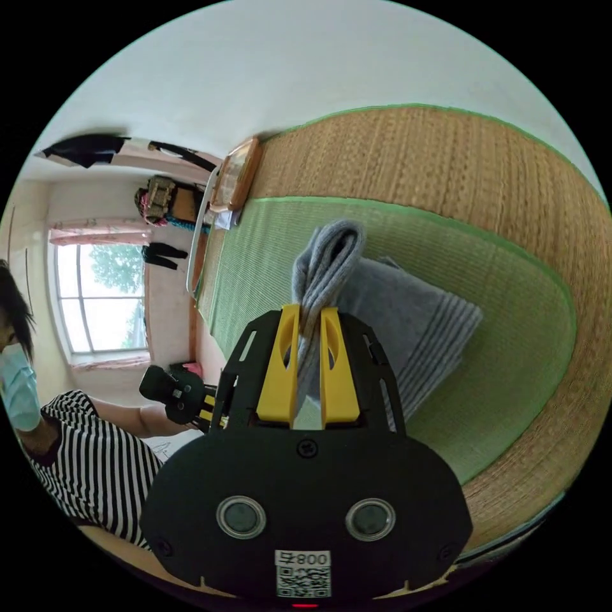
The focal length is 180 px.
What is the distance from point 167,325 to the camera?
258.8 cm

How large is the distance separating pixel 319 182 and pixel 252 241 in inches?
11.12

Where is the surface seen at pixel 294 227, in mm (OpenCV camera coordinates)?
(-31, -196, 391)

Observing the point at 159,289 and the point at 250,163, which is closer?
the point at 250,163

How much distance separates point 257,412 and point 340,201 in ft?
1.166

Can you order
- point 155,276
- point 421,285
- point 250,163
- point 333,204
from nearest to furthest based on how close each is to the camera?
point 421,285 < point 333,204 < point 250,163 < point 155,276

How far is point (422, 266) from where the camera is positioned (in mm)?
217

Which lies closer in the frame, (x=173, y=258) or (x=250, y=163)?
(x=250, y=163)

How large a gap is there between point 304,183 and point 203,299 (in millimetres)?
807

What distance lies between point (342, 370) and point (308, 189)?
41.6 centimetres

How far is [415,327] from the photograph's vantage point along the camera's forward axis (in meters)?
0.206

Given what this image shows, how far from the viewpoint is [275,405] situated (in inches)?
2.48

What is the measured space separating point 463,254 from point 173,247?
120.17 inches

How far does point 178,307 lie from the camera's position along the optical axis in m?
2.625

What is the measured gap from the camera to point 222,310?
0.698 metres

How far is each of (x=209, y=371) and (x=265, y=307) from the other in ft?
8.884

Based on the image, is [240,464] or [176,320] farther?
[176,320]

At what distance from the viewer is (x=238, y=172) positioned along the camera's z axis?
50.4 cm

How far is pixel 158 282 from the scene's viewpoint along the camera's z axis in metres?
2.211

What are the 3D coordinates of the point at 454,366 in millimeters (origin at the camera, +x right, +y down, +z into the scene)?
(192, 71, 179)

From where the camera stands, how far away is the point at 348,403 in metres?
0.064

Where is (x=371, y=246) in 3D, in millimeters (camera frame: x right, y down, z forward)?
(104, -107, 269)

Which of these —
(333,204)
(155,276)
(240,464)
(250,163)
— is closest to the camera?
(240,464)
